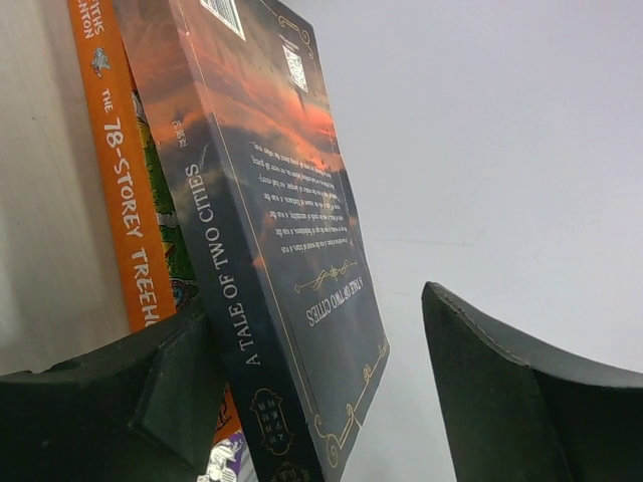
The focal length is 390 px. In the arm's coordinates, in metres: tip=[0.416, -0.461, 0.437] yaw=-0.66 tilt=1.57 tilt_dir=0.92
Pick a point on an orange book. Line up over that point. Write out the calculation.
Orange book: pixel (126, 201)
Going straight down, the gripper lands at: (323, 293)
Gap right in the image: about -0.059 m
Gap up in the image: about 0.015 m
Image right, in the arm's axes = (cos(yaw), sin(yaw)) = (cos(-0.66), sin(-0.66)) = (0.790, -0.613)
Image up, in the arm's axes = (-sin(yaw), cos(yaw)) = (0.613, 0.790)
Move = gap right * image right + gap up * image up = -0.059 * (0.790, -0.613) + 0.015 * (0.613, 0.790) = (-0.037, 0.048) m
Goal = tip + move = (0.416, -0.461) + (-0.037, 0.048) = (0.379, -0.413) m
Distance to move = sqrt((-0.037)^2 + 0.048^2) = 0.061 m
Already lined up (within 0.02 m)? 0.061 >= 0.02, so no
